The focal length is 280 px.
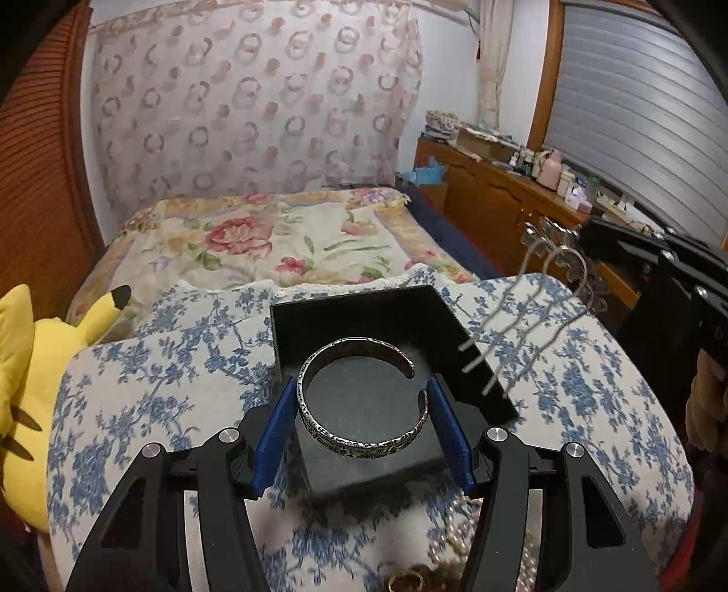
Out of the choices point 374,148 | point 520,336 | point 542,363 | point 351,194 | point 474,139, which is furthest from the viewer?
point 374,148

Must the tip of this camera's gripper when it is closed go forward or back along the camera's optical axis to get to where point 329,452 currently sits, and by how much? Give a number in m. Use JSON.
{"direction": "forward", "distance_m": 0.034}

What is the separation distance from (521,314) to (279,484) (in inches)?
12.12

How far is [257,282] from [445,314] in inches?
22.15

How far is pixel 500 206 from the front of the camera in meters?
1.376

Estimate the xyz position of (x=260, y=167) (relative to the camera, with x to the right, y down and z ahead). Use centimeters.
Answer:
(-70.2, -96.8, 164.0)

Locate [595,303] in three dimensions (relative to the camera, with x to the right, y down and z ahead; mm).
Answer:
(122, -3, 110)

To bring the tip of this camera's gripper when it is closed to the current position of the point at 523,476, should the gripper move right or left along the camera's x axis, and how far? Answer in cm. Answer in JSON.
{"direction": "right", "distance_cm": 4.2}

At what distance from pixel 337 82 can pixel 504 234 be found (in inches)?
57.29

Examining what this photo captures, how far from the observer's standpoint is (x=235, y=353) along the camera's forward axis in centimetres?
22.0

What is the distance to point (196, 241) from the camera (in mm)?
842

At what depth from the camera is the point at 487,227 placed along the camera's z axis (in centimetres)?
150.8

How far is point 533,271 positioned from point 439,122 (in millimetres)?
1342

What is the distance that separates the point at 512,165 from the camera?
1.405 metres

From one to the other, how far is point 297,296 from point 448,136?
175.0cm

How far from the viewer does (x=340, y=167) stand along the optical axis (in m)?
1.852

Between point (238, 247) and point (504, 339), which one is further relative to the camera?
point (238, 247)

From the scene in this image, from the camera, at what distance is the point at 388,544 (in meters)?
0.127

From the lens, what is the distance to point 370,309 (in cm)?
21.5

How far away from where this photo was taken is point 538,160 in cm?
129.8

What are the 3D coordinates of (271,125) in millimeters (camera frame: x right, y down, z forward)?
(-605, -1206, 1469)

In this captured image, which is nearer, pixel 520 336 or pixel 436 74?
pixel 520 336

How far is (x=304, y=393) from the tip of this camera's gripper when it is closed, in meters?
0.030

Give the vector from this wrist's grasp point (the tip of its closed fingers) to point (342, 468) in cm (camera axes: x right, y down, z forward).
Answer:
(-1.3, 6.7, 2.9)

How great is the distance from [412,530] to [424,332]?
15.7 centimetres

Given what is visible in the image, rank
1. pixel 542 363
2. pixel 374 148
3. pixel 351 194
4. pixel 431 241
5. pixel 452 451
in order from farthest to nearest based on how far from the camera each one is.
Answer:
pixel 374 148, pixel 351 194, pixel 431 241, pixel 542 363, pixel 452 451

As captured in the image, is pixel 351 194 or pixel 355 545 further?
pixel 351 194
